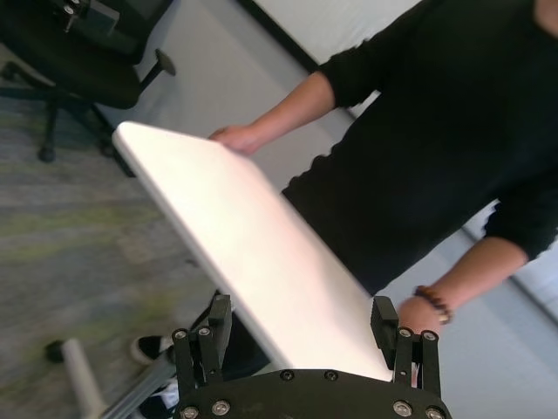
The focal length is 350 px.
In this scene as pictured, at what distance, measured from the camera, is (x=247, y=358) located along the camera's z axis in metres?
1.001

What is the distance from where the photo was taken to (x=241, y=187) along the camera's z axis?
27.55 inches

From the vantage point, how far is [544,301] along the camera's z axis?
1.170m

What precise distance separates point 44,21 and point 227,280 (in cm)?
153.5

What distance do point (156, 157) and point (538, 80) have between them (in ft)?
2.137

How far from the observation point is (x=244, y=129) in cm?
81.0

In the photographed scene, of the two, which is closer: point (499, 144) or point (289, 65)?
point (499, 144)

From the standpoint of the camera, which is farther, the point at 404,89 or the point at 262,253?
the point at 404,89

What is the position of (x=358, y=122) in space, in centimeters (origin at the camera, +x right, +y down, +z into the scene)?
(18.9, -21.0, 81.2)

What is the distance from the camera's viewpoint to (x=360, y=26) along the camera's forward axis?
1.337 meters

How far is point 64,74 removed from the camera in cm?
127.4

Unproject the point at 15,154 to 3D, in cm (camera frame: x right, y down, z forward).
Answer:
(-108.5, -23.6, 140.0)

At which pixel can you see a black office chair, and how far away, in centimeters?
[71, 60], 133.3 centimeters

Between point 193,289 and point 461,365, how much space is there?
1.144m

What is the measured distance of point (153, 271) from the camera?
1.475 metres

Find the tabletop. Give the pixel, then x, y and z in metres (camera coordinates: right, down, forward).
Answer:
[235, 227], at (-0.070, 0.026, 0.564)

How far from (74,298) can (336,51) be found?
1341mm

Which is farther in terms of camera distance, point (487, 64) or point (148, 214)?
point (148, 214)

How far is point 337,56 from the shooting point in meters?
0.807
